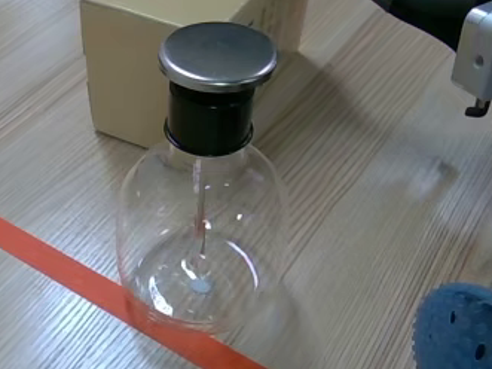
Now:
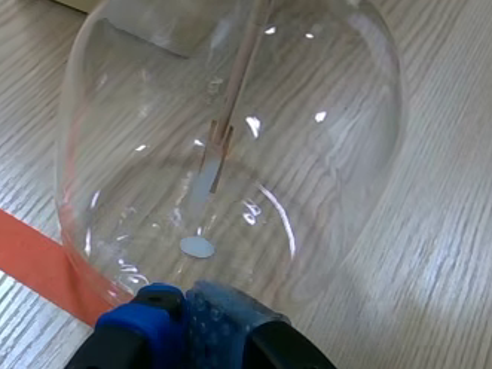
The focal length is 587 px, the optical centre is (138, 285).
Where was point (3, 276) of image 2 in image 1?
[90, 304]
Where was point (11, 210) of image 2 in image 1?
[95, 268]
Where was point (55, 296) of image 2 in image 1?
[119, 314]
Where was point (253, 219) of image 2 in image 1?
[231, 265]
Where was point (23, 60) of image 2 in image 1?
[102, 178]
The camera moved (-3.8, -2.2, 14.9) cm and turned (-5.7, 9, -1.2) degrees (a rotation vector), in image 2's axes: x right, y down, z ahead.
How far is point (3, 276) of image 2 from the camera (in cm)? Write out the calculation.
Same point in image 1: (90, 304)
Lens distortion: small
With the camera's turn undone = (90, 304) rotated by (5.7, -9, 1.2) degrees = (-5, 243)
Shift in y = 243 - 276 = -33 px
Pixels from centre = 243 - 285 = -42 px
Depth = (focal length * move down - pixels from centre * move ahead) / shift = (587 * (-2.2) - (-42) * 14.9) / (-33) = (-1291.4 - (-625.8)) / (-33) = -665.6 / (-33) = 20.2 cm
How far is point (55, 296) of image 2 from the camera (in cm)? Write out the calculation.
Same point in image 1: (119, 314)
Lens distortion: small
With the camera's turn undone = (119, 314) rotated by (5.7, -9, 1.2) degrees = (25, 254)
Shift in y = 254 - 296 = -42 px
Pixels from centre = 254 - 285 = -31 px
Depth = (focal length * move down - pixels from centre * move ahead) / shift = (587 * (-2.2) - (-31) * 14.9) / (-42) = (-1291.4 - (-461.9)) / (-42) = -829.5 / (-42) = 19.8 cm
